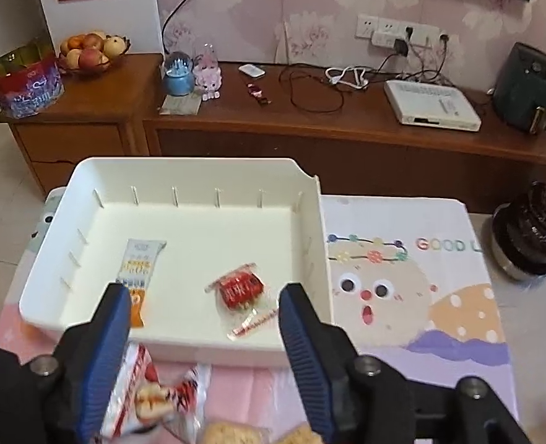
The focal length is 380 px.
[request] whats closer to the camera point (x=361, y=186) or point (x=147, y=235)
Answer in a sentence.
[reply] It's point (x=147, y=235).
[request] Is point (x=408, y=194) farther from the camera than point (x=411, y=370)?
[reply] Yes
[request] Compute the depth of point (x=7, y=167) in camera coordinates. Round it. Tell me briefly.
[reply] About 1.5 metres.
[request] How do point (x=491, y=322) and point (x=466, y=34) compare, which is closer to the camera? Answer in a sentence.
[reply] Point (x=491, y=322) is in front.
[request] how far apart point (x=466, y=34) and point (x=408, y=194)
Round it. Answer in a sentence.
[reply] I'd say 0.7 metres.
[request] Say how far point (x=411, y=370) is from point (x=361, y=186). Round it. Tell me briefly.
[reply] Around 1.0 metres, point to point.
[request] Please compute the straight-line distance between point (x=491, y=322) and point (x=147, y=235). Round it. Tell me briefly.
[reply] 0.5 metres or so.
